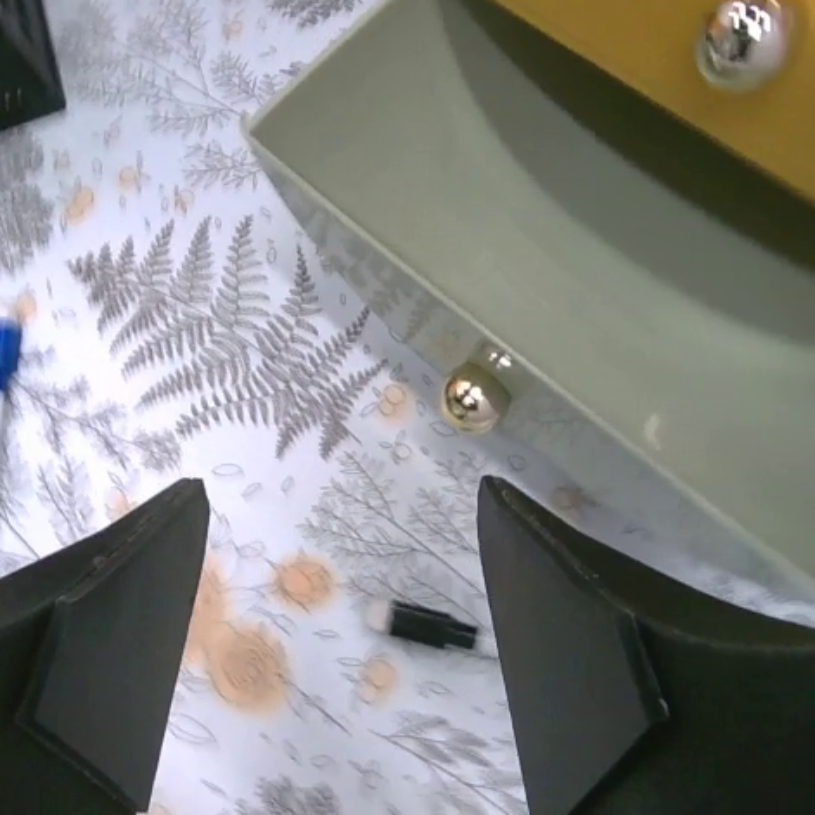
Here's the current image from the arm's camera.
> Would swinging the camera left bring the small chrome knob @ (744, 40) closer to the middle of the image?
no
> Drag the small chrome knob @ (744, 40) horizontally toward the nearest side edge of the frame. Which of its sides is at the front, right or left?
right
